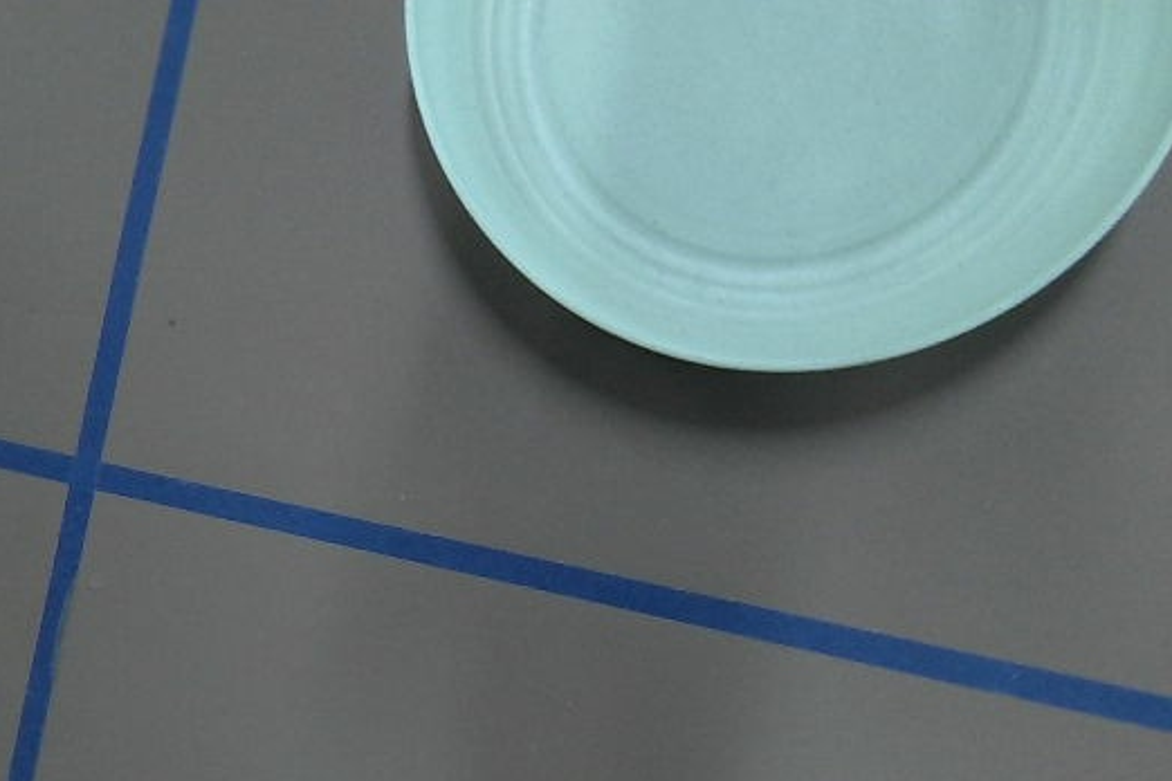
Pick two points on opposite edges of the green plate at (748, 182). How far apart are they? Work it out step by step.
Physical size ≈ 19.3 cm
Opposite edges: (452, 184), (1146, 184)
Apparent size = 1146 - 452 = 694 px
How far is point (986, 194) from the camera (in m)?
0.307
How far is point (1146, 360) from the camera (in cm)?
30.9
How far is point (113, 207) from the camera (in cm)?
36.8
